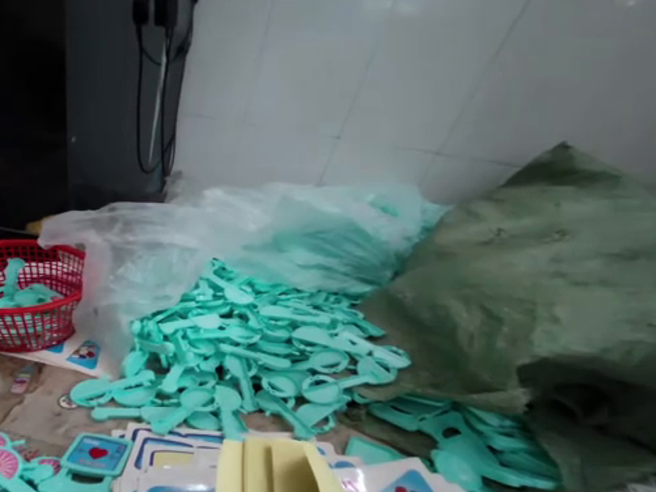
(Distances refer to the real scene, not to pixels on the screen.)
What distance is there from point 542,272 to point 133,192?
33.35 inches

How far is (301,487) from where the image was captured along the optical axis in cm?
21.8

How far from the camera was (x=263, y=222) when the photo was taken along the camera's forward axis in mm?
562

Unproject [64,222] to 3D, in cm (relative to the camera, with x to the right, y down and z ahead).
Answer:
(-29.3, -4.5, 42.1)

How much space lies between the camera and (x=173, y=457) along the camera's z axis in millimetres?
310

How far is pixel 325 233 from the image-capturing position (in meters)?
0.68

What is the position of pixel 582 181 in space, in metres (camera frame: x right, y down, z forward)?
(0.474, -0.152, 1.065)

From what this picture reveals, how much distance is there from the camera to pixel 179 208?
47.1cm

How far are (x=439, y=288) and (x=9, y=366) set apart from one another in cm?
55.9

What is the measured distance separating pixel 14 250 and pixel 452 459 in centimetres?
59.7

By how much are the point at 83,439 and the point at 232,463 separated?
0.18 m

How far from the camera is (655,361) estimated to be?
0.48 meters

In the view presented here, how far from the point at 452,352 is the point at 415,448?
14.8 cm

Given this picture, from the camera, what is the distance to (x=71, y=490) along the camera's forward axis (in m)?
0.24

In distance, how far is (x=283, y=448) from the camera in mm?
242

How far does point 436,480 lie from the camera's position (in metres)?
0.35

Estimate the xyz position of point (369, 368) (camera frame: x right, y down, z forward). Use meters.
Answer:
(0.052, 0.200, 0.523)
